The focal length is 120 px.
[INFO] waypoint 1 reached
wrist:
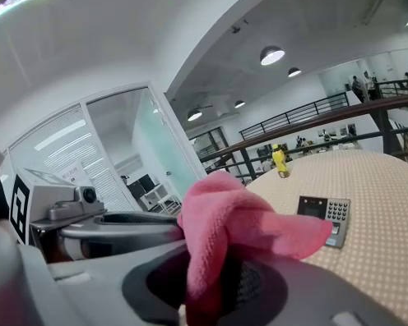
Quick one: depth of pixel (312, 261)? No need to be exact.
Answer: That's 0.2 m.
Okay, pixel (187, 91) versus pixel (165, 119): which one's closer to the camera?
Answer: Pixel (165, 119), I think.
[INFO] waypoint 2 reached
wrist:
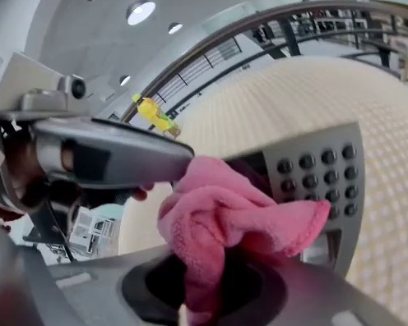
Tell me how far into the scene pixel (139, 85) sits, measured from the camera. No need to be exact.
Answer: The camera is 5.7 m from pixel (139, 85).
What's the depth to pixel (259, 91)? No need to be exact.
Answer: 0.4 m or so.
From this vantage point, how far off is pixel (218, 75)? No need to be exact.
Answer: I'd say 0.8 m.
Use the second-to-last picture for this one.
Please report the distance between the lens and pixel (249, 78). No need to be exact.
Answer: 5.4 m or so.
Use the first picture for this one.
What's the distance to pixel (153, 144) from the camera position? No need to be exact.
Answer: 2.7 m from the camera.
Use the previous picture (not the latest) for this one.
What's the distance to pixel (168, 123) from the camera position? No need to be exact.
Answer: Its depth is about 1.9 m.
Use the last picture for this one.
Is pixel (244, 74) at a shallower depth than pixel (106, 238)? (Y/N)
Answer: Y
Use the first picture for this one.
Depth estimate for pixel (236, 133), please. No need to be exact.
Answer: Maybe 8.3 m.
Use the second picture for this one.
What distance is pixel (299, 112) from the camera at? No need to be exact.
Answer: It's roughly 0.2 m from the lens.
